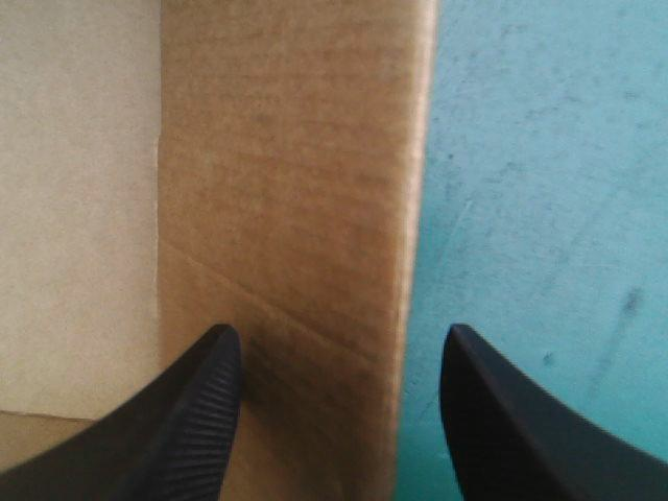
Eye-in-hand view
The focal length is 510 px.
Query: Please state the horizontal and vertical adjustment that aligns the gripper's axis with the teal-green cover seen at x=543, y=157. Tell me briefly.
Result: The gripper should go 2.9 inches right and 1.2 inches up.
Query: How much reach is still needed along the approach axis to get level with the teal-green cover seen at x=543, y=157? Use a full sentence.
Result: The gripper's remaining advance to be level with the teal-green cover seen at x=543, y=157 is 3.2 inches.
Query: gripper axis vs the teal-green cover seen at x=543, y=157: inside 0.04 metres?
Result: no
